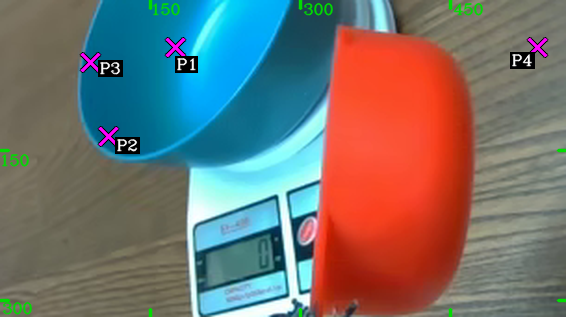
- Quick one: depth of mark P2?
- 326 millimetres
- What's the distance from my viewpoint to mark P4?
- 286 millimetres
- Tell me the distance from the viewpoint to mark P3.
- 360 millimetres
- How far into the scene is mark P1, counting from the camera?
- 390 millimetres
